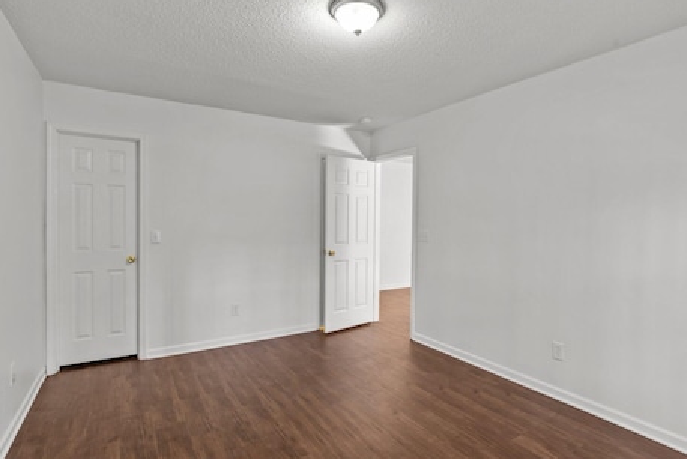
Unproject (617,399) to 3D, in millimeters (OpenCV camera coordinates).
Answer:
(1820, 1127, 2515)

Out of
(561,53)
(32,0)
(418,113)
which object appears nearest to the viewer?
(32,0)

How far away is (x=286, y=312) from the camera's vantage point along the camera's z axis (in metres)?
4.44

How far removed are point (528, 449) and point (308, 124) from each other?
12.2 feet

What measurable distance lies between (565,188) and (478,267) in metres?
1.02

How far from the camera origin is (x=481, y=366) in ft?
11.2

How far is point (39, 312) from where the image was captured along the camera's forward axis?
10.2ft

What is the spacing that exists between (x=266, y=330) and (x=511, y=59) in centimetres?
348

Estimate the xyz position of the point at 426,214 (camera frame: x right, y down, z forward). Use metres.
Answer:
(0.89, -0.16, 4.10)

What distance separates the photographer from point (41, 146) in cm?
317

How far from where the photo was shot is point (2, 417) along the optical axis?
2.19 m

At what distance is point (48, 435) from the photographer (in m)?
2.41

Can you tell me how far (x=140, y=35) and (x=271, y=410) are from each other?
2591 mm

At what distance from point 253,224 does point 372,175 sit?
5.29ft

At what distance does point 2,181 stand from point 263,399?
2.12 metres

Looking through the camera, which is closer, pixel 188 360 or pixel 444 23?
pixel 444 23

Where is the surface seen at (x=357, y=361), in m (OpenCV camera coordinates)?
(0.13, 1.23, 3.59)

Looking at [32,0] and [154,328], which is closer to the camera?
[32,0]

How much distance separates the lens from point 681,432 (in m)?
2.21

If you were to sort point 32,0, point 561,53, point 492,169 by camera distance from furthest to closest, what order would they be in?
point 492,169 → point 561,53 → point 32,0

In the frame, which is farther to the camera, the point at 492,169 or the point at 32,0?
the point at 492,169

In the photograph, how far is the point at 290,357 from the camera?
146 inches

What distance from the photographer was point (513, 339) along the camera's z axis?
3.18 metres
